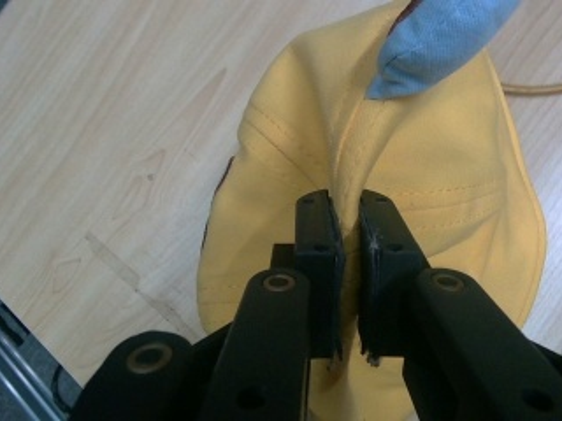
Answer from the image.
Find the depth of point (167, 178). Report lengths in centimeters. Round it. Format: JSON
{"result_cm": 27}

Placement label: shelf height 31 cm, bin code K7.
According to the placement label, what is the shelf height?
The shelf height is 31 cm.

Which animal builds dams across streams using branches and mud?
The beaver

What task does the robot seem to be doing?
Picking up a yellow fabric item

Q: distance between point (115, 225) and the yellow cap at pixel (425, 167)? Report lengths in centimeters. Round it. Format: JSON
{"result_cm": 23}

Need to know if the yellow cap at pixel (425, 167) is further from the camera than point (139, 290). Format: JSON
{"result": false}

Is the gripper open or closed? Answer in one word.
Closed

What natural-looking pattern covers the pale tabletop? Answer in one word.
Woodgrain

